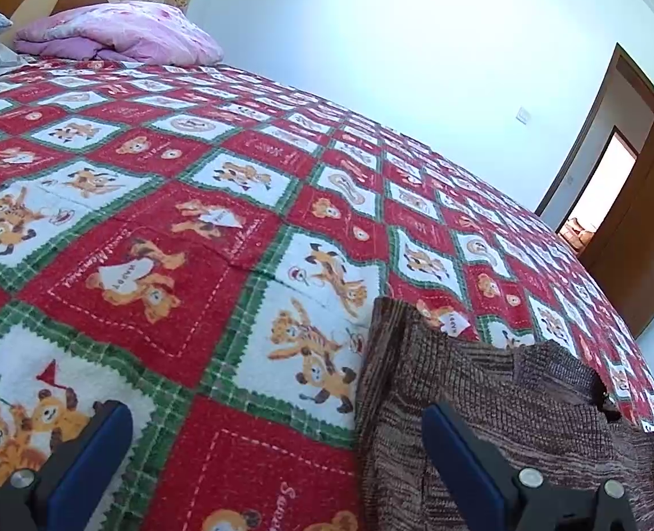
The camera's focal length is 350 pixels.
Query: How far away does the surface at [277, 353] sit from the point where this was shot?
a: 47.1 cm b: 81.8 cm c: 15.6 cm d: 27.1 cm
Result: c
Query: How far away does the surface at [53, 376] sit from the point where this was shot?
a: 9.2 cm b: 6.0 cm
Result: a
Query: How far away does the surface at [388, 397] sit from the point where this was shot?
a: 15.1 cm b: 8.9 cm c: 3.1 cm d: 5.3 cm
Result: a
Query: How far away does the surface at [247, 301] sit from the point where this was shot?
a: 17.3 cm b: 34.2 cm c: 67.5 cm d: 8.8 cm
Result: a
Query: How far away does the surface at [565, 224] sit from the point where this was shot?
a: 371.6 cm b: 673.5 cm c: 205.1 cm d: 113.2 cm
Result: a
